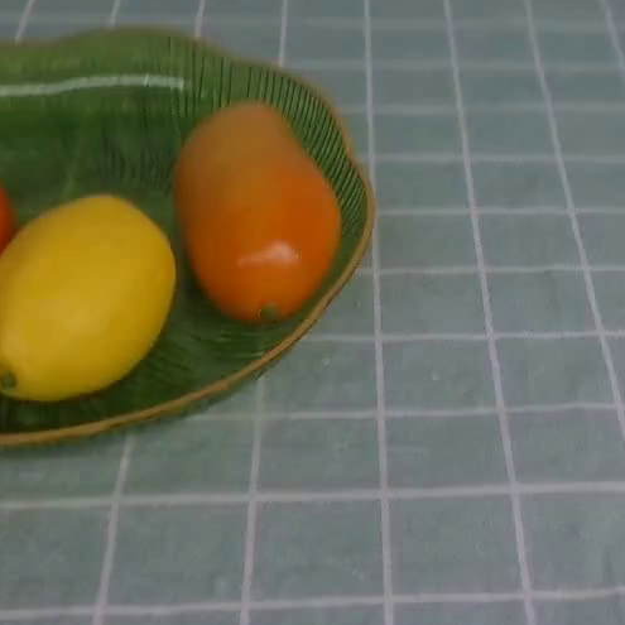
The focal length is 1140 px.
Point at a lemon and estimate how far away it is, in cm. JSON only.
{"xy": [75, 299], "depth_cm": 42.0}
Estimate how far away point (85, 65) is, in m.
0.570
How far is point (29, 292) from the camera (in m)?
0.417
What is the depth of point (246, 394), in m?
0.464
